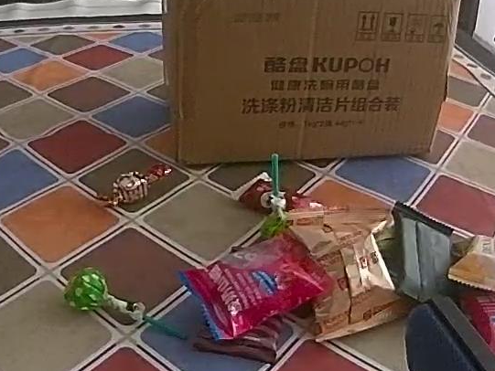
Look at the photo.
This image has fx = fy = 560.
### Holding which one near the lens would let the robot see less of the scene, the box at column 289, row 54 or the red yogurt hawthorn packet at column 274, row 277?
The box

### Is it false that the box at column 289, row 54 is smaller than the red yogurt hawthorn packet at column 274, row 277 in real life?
Yes

